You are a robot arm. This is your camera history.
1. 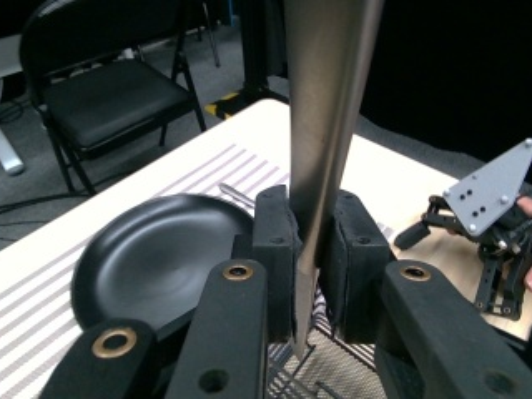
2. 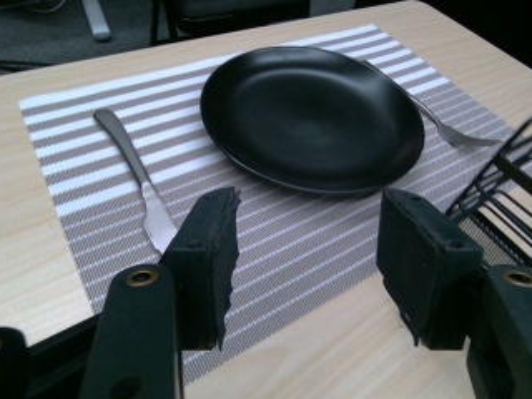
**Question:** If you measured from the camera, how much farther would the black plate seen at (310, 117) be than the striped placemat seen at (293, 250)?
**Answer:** Approximately 3.4in.

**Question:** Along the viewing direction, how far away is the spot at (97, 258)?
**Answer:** Approximately 10.1in.

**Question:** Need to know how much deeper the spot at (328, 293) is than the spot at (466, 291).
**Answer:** Approximately 7.2in.

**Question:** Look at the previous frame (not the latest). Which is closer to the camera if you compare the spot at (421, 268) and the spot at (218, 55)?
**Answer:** The spot at (421, 268).

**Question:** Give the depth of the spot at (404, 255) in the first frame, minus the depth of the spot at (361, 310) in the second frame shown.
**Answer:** 6.5in.

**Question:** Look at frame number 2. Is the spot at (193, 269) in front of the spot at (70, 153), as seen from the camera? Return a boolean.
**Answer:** True

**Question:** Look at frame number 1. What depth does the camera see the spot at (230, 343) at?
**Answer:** Approximately 2.1in.

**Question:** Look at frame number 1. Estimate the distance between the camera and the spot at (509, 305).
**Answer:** Approximately 11.9in.

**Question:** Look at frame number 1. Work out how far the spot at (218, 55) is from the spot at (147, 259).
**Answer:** Approximately 81.7in.

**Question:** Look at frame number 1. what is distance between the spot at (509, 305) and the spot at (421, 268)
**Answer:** Approximately 11.8in.

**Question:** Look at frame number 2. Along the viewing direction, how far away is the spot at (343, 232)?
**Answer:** Approximately 11.3in.

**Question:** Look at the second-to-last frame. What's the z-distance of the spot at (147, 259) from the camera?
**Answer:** Approximately 16.5in.

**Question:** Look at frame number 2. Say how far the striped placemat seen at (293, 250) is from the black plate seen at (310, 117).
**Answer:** Approximately 5.9in.

